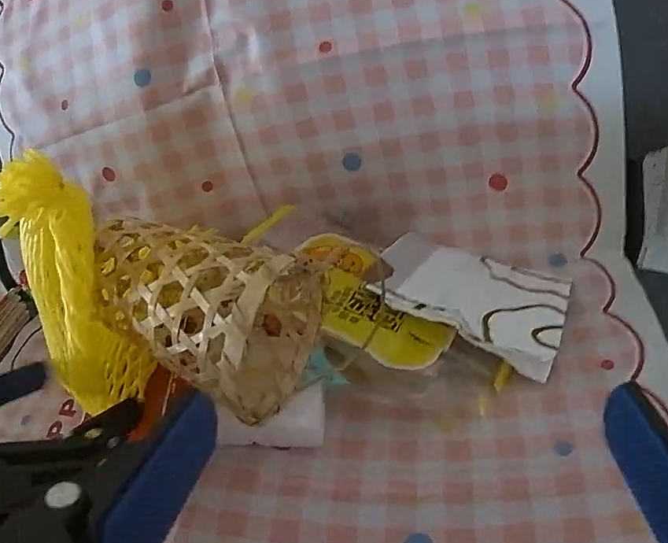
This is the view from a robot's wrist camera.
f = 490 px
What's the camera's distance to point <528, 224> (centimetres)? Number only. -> 37.0
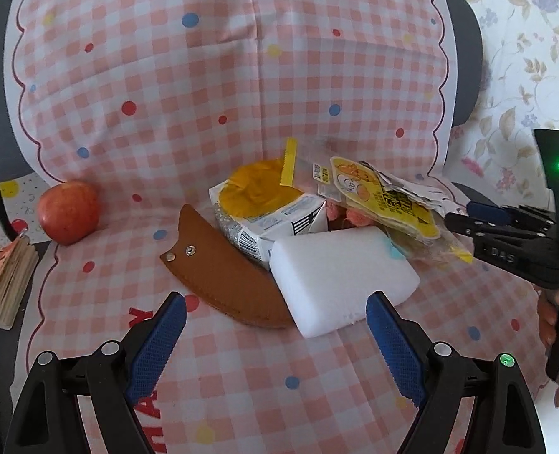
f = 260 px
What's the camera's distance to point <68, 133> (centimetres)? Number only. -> 18.4
